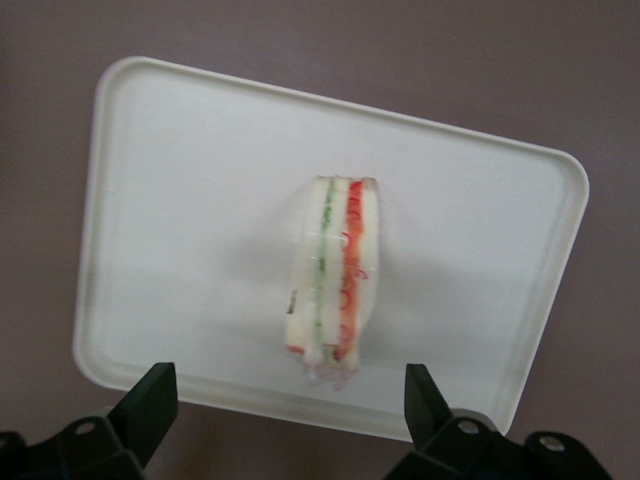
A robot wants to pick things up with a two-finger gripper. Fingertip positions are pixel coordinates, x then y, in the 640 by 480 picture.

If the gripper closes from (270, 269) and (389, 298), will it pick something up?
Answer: Yes

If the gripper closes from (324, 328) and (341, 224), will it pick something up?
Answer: No

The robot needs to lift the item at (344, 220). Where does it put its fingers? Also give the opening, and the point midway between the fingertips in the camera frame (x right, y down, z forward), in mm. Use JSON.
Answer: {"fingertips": [[278, 270], [386, 285]], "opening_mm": 78, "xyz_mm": [7, 23, 279]}

